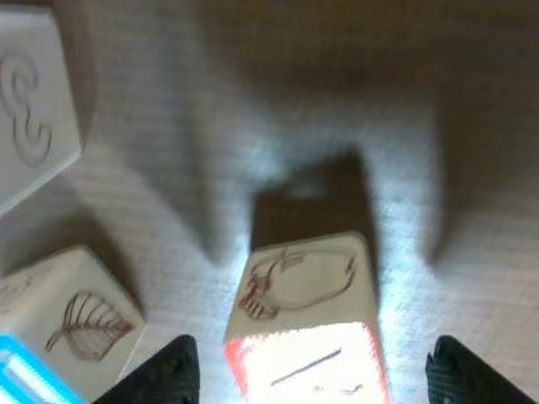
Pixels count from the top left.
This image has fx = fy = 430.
If the arm must approach the small cube at (x=302, y=346) from the side without crossing over the block at (x=29, y=356) in the image, should it come from the right or left?
A. left
B. right
B.
A person stands opposite the camera, facing it. Is 'reach left from the small cube at (x=302, y=346)' the right advice for getting the block at (x=29, y=356)?
A. yes
B. no
B.
